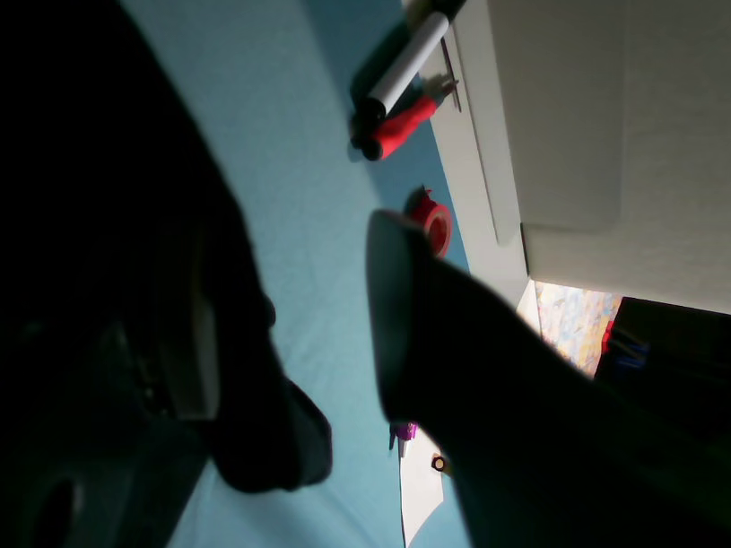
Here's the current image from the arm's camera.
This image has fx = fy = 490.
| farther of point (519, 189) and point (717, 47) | Point (519, 189) |
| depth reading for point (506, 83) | 449 mm |
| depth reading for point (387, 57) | 312 mm |
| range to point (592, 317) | 992 mm |
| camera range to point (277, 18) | 229 mm |
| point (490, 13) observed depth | 408 mm |
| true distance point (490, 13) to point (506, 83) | 63 mm |
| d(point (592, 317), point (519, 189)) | 556 mm |
